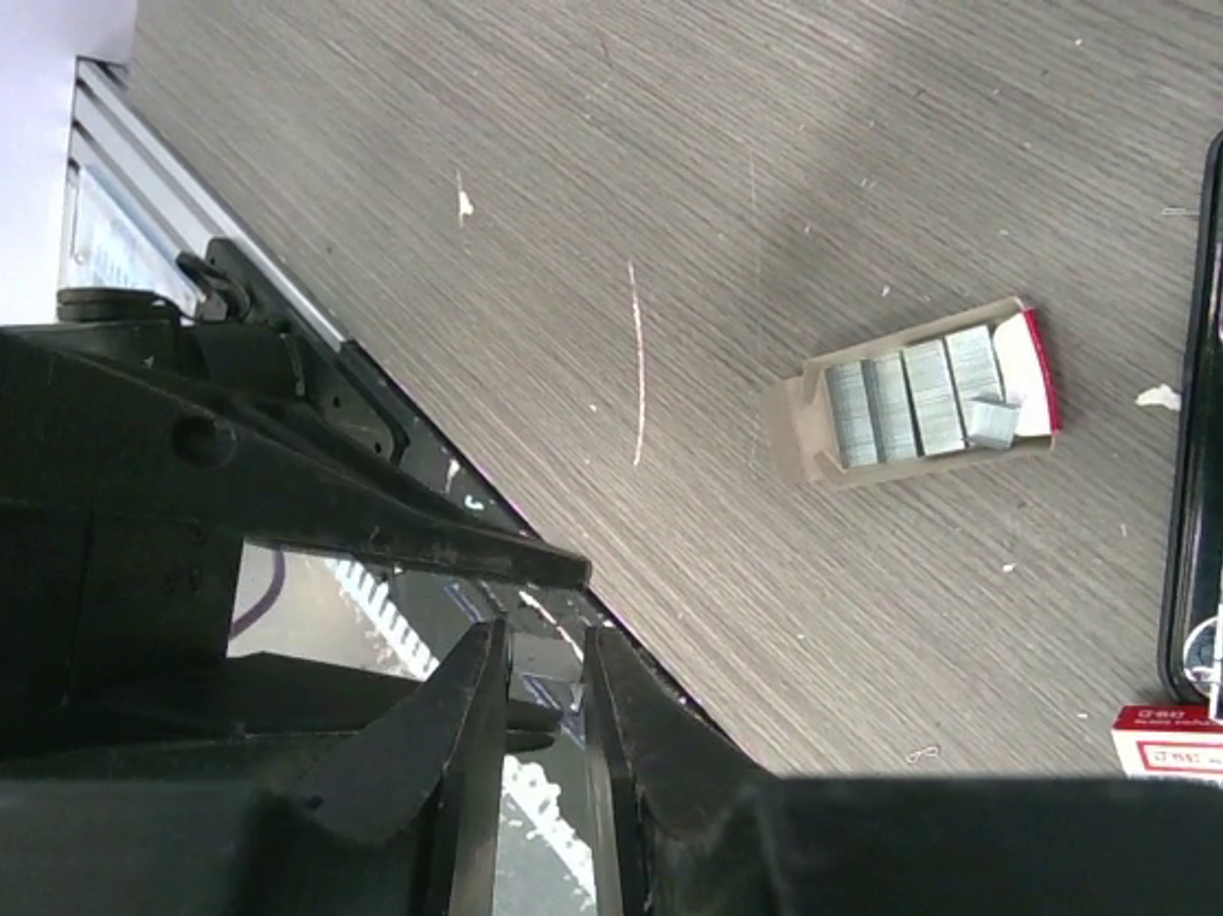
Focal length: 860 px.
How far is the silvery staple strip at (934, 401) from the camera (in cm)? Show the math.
Physical size ~ 3.4 cm
Edges: (923, 345), (945, 452)
Apparent size = sqrt((945 - 923)**2 + (452 - 345)**2) = 109 px
Depth = focal length * physical size / apparent size = 860 * 3.4 / 109 = 26.8 cm
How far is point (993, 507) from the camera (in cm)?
26.5
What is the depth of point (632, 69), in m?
0.314
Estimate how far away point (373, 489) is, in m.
0.146
